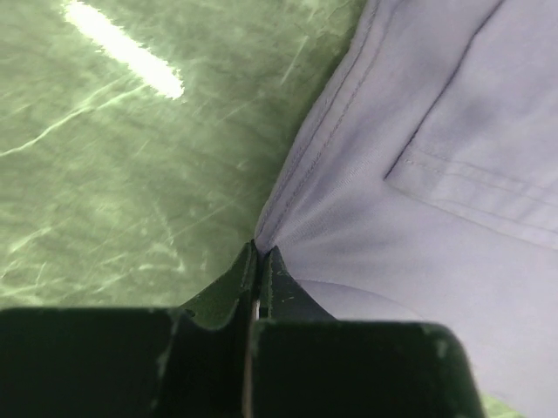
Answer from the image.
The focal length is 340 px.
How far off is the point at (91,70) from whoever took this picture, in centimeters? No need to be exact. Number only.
13

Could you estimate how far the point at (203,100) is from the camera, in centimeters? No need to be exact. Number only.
14

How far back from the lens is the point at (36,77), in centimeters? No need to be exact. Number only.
13

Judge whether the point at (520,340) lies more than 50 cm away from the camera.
No.

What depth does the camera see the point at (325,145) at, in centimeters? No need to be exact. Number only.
15

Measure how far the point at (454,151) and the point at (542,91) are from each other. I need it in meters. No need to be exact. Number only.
0.04

